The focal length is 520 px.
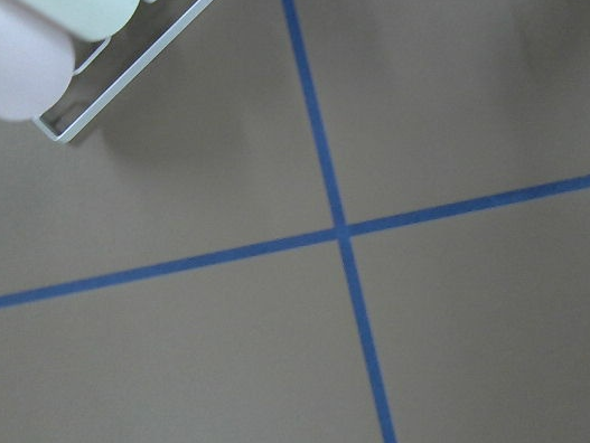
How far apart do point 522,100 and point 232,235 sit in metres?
0.248

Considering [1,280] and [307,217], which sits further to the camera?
[1,280]

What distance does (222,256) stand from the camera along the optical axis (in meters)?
0.416

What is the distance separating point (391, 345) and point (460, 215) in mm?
114

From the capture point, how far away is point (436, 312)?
39.9 centimetres

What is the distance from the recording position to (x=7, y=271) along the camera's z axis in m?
0.438

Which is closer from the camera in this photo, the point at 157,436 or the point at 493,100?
the point at 493,100

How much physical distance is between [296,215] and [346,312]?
8.6 centimetres

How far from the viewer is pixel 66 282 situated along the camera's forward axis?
43.2 centimetres

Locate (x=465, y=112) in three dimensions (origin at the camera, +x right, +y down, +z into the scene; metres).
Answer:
(0.131, -0.084, 0.396)

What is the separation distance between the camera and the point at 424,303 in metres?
0.400

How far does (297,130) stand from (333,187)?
53 mm

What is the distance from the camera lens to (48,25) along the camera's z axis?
31.6 centimetres

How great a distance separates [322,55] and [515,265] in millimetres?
221

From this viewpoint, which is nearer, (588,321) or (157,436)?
(588,321)

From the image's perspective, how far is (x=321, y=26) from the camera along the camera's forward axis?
1.338 feet

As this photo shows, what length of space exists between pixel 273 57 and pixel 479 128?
170 millimetres

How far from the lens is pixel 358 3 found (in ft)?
1.327

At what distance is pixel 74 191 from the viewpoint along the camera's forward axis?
0.431 meters

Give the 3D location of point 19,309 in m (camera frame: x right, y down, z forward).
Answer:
(-0.227, 0.072, 0.437)

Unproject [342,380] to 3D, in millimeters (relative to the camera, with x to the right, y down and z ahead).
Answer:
(37, 125, 408)
